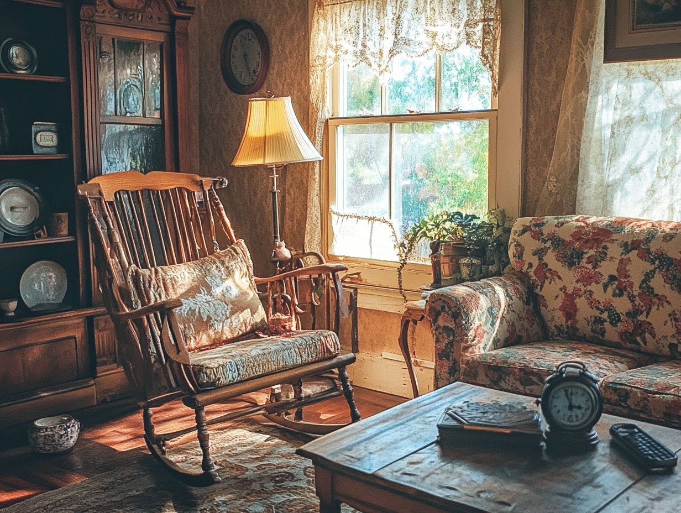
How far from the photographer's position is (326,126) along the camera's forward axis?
14.2 ft

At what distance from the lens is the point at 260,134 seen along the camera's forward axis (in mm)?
3660

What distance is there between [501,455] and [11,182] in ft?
9.37

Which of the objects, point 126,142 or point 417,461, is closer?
point 417,461

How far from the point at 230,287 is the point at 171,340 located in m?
0.51

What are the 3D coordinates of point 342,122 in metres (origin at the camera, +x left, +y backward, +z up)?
(-0.01, -4.25, 0.74)

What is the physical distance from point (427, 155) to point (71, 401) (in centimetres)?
214

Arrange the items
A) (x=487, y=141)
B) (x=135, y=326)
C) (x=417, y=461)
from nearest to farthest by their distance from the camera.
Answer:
(x=417, y=461)
(x=135, y=326)
(x=487, y=141)

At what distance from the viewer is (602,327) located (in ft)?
10.1

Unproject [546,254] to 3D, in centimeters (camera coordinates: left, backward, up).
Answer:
(-88, -328, 1)

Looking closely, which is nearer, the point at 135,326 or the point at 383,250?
the point at 135,326

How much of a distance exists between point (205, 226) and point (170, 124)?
30.9 inches

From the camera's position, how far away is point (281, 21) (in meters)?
4.48

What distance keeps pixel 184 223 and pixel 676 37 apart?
7.44 feet

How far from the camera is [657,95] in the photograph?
3219 mm

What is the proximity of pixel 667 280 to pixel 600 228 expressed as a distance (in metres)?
0.35

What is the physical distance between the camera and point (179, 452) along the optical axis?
3250mm

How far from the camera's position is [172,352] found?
2.81 m

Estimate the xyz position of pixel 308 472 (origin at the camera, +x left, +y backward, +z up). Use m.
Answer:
(0.12, -2.99, -0.84)

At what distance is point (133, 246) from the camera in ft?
11.0

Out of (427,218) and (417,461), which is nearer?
(417,461)

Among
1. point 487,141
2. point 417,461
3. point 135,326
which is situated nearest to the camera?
point 417,461

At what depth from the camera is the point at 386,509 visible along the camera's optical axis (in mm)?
1846
